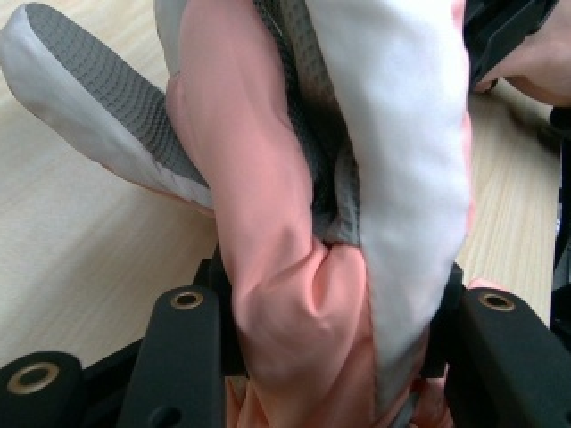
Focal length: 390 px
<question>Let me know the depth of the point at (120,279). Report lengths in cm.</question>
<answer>14.4 centimetres</answer>
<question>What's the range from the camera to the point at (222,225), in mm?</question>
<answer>73 millimetres</answer>
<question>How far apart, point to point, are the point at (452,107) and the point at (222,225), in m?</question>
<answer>0.045 metres</answer>
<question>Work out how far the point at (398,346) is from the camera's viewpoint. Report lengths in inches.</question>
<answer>2.9 inches</answer>
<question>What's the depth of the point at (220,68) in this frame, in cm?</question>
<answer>7.0 centimetres</answer>
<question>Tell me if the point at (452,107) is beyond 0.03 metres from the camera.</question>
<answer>Yes</answer>
